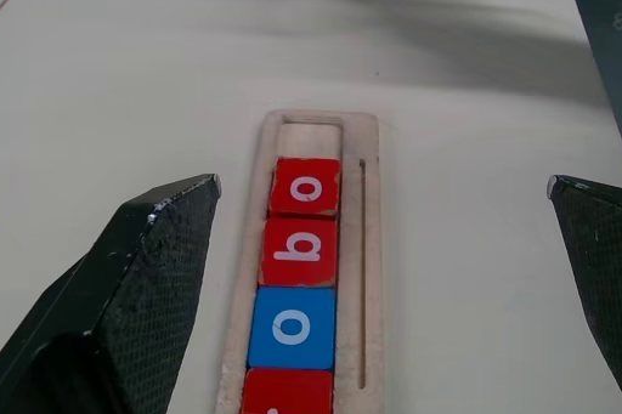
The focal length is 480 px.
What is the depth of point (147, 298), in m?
0.07
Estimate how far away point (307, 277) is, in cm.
19.0
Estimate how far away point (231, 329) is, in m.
0.18
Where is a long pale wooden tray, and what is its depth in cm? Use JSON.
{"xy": [344, 136], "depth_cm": 24.1}
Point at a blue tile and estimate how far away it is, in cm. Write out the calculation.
Pixel: (293, 330)
Opposite edges: (252, 326), (335, 329)
Size in the image = √((335 - 252)² + (329 - 326)²) = 83 px
Real size ≈ 3.1 cm
Depth = focal length · real size / size in the image = 480 · 3.1 / 83 = 17.9 cm
